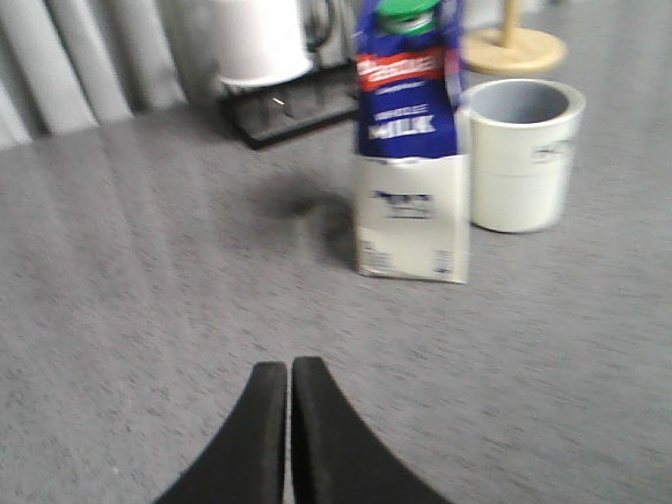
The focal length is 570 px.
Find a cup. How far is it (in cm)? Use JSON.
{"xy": [505, 151], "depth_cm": 41.7}
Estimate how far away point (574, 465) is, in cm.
30.2
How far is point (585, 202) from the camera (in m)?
0.47
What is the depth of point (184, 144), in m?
0.66
